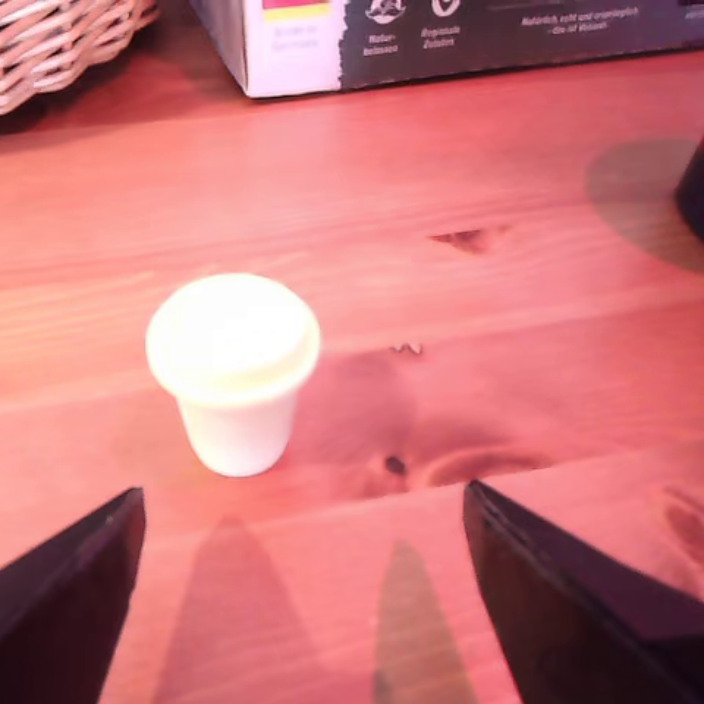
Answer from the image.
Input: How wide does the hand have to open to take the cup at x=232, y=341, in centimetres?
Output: roughly 3.4 cm
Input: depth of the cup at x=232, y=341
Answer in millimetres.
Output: roughly 137 mm
